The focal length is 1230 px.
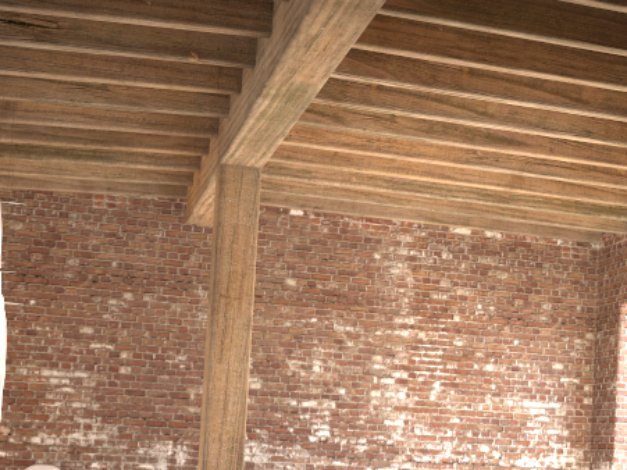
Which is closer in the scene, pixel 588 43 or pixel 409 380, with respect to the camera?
pixel 588 43

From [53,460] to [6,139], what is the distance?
3.01 m

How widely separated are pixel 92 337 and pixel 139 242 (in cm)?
95

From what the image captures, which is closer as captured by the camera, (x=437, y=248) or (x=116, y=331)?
(x=116, y=331)

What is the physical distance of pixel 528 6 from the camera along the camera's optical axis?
6.76 m

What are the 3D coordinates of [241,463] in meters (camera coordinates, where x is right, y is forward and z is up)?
(-0.51, 8.73, -1.62)

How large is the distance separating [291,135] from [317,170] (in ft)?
4.10

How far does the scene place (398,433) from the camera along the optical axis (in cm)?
1167

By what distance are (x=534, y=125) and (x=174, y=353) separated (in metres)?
4.37

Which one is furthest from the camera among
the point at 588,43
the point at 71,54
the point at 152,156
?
the point at 152,156

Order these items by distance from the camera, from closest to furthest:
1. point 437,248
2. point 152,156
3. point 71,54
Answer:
point 71,54
point 152,156
point 437,248

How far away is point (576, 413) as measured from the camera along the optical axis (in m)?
12.1

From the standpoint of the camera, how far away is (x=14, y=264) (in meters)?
11.3

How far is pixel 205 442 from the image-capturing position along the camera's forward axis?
871 centimetres

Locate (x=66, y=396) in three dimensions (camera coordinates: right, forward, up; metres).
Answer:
(-2.16, 11.15, -1.44)

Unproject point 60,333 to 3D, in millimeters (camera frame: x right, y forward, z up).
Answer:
(-2205, 11236, -883)

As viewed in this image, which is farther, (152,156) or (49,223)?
(49,223)

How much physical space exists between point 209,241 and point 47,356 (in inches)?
69.2

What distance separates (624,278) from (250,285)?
4.40 metres

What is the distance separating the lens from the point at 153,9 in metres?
6.95

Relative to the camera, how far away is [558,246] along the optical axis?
485 inches

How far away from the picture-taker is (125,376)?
37.0 feet

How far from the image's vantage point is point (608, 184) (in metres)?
9.91
